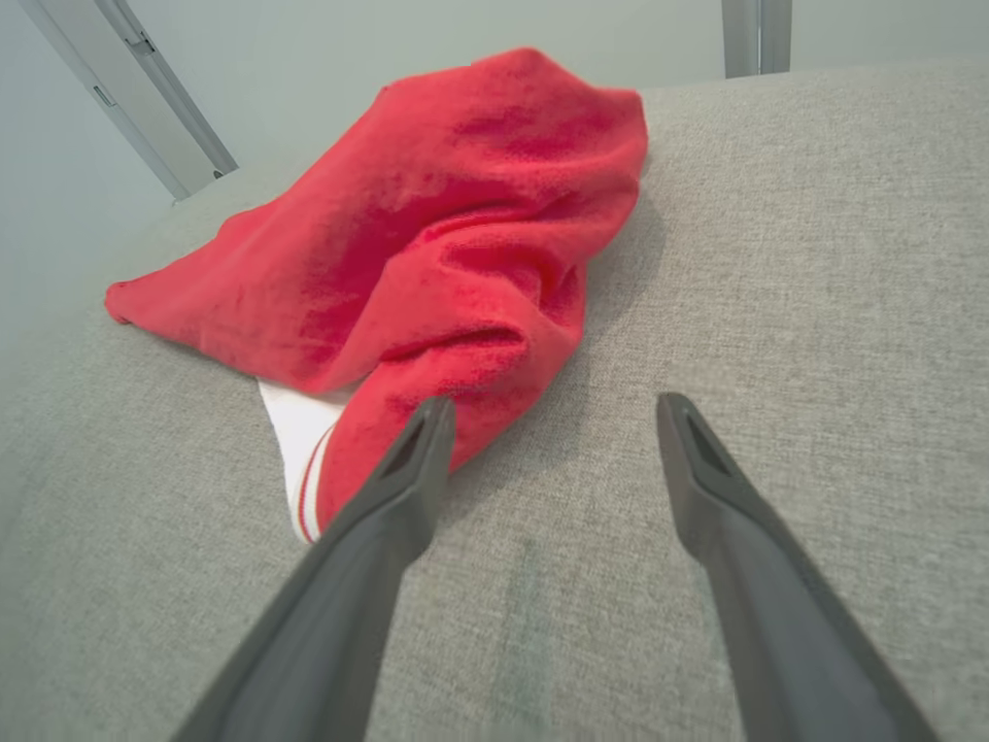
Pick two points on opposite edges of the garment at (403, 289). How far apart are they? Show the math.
True size ≈ 17.6 cm
Edges: (275, 383), (642, 117)
Size in the image = sqrt((642 - 275)^2 + (383 - 117)^2) = 453 px
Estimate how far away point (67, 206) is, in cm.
75.7
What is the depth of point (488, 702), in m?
0.117
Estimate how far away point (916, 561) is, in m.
0.108
